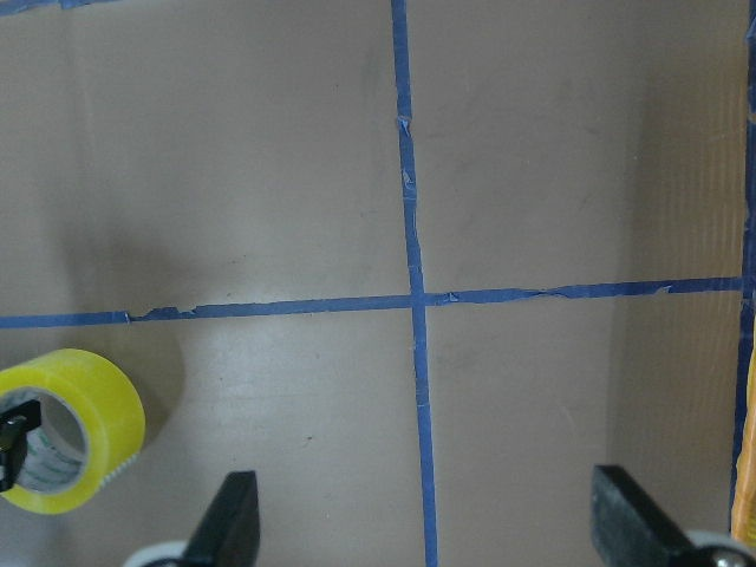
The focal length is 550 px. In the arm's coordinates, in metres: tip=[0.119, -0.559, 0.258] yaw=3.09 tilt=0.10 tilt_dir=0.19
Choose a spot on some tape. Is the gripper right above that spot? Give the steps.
Tape: pixel (90, 436)
Where the gripper would land: (431, 320)
Offset right in the picture ≈ -0.234 m
Offset up in the picture ≈ -0.069 m
Picture right, in the arm's axes = (cos(yaw), sin(yaw)) = (cos(3.09), sin(3.09)) = (-0.999, 0.052)
Picture up, in the arm's axes = (-sin(yaw), cos(yaw)) = (-0.052, -0.999)
Move = offset right × picture right + offset up × picture up = -0.234 × (-0.999, 0.052) + (-0.069) × (-0.052, -0.999) = (0.237, 0.057) m
New position = tip + move = (0.119, -0.559) + (0.237, 0.057) = (0.356, -0.502) m
Distance to move = √(0.237² + 0.057²) = 0.244 m
Lined up (within 0.02 m)? 0.244 ≥ 0.02, so no
